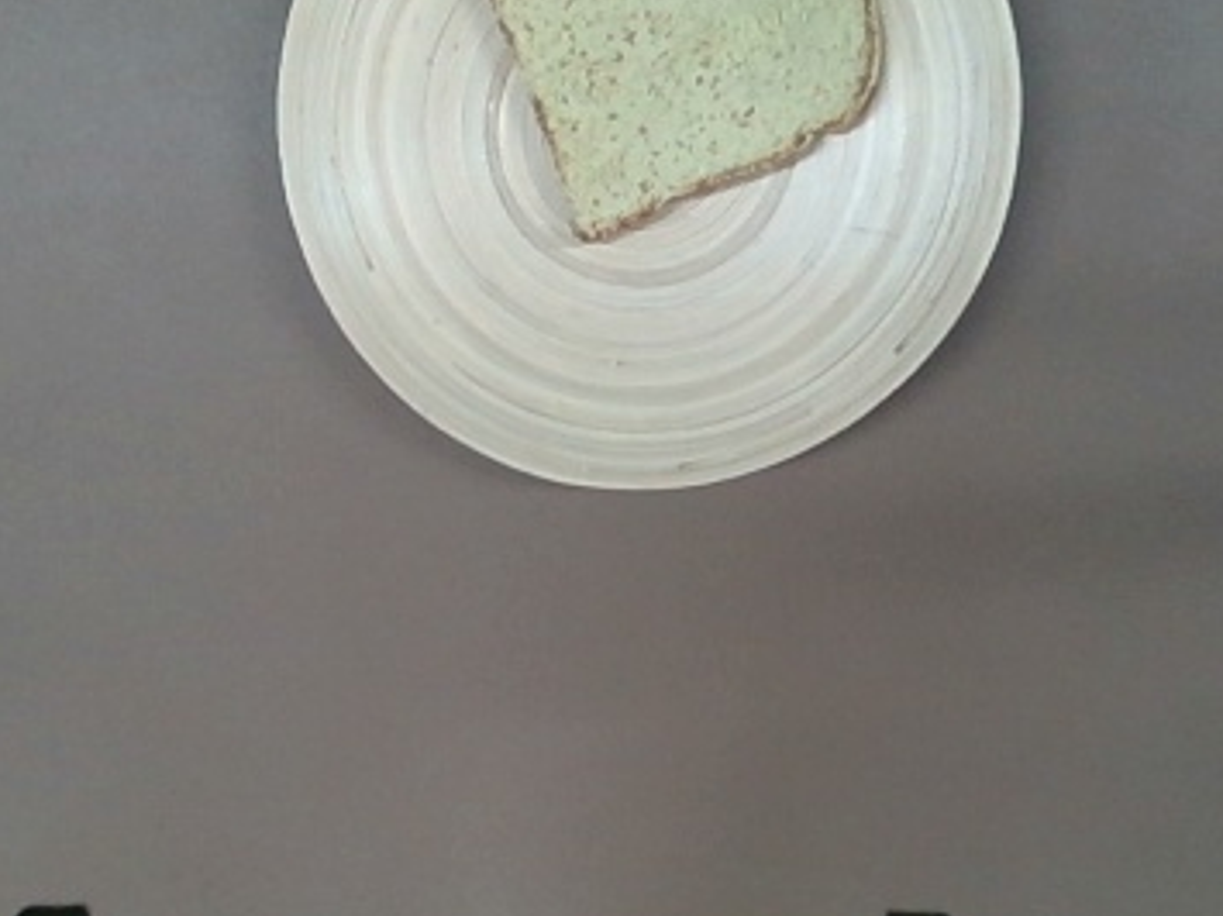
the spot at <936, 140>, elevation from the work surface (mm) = 35
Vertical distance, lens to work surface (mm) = 600
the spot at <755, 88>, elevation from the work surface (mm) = 33
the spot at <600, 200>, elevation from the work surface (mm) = 27
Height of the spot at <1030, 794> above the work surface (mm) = 0
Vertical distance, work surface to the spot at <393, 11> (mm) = 22
